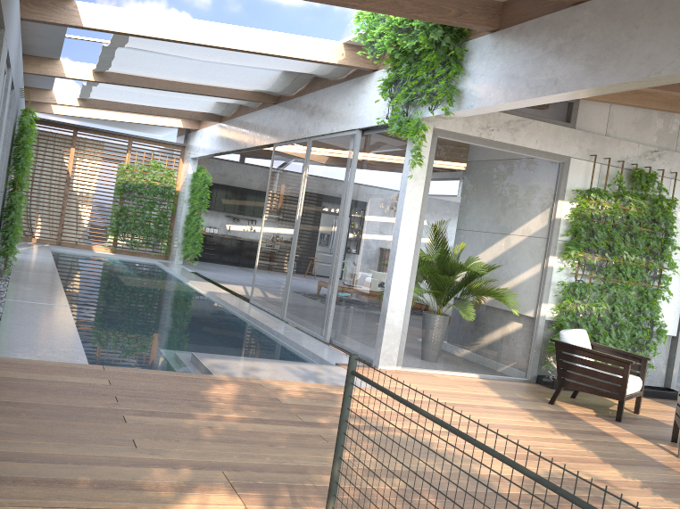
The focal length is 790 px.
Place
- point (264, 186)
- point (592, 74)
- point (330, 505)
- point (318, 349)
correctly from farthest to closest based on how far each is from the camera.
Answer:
point (264, 186), point (318, 349), point (592, 74), point (330, 505)

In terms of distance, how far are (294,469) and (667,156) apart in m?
7.14

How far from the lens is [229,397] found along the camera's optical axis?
19.8ft

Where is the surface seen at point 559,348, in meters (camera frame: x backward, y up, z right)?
(-8.02, -0.94, 2.19)

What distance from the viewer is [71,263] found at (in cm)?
1621

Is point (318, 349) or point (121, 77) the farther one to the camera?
point (121, 77)

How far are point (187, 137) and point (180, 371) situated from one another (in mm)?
14563

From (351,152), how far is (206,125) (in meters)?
9.58

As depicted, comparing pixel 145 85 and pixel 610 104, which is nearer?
pixel 610 104

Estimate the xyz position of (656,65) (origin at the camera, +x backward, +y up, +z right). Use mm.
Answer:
(-5307, 1253, 2090)

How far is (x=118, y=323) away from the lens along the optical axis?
933cm

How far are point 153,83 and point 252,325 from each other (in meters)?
4.55

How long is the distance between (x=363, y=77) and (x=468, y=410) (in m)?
4.75

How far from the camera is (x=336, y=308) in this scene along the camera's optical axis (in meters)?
10.1

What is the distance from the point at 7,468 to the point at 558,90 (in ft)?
15.6

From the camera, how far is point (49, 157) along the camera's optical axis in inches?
796

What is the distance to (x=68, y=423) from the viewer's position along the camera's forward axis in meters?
4.66

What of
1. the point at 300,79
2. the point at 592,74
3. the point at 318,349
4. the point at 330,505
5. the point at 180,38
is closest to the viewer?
the point at 330,505

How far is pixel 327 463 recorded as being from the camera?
4729 millimetres

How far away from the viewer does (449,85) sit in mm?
7674

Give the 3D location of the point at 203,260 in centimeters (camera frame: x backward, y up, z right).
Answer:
(-2255, -18, -390)

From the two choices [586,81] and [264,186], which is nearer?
[586,81]

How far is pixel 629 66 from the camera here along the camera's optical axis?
18.2ft
